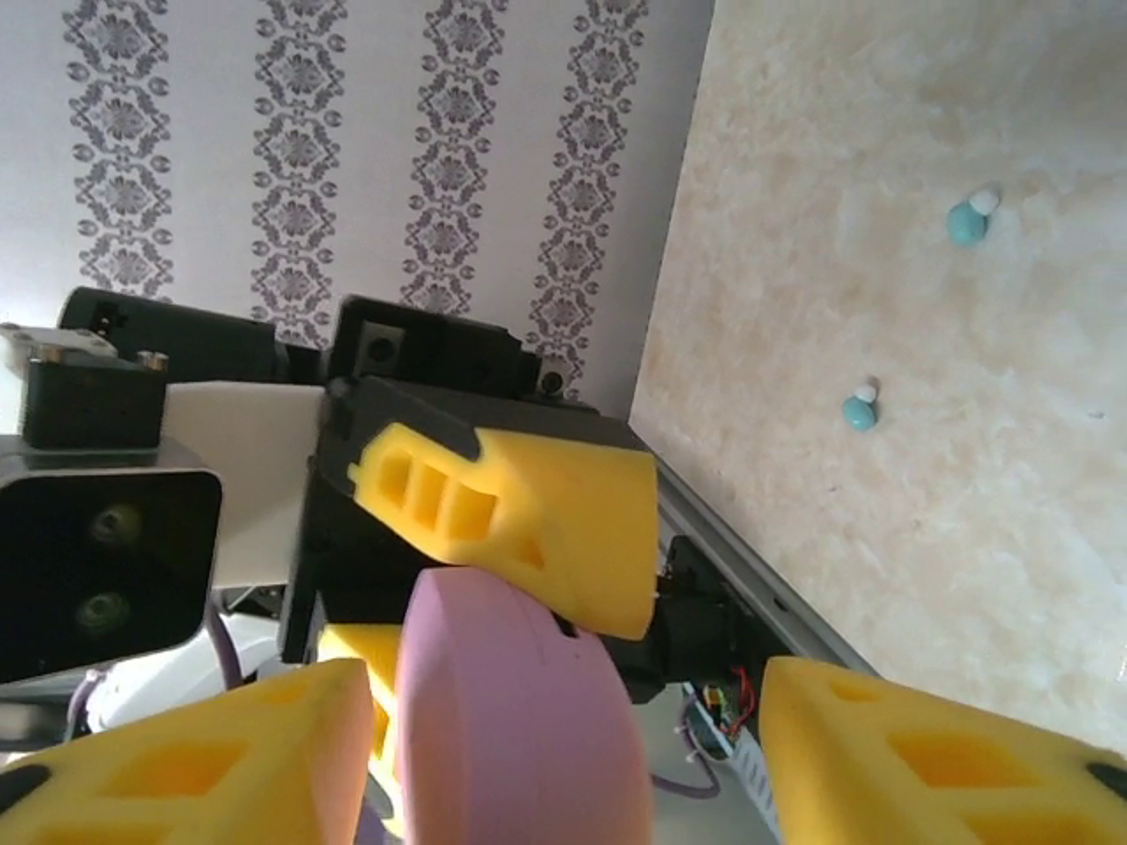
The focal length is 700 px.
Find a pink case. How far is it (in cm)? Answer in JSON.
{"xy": [522, 752], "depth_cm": 8.1}
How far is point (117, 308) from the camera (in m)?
0.200
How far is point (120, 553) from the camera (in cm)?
13.2
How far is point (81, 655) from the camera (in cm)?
13.2
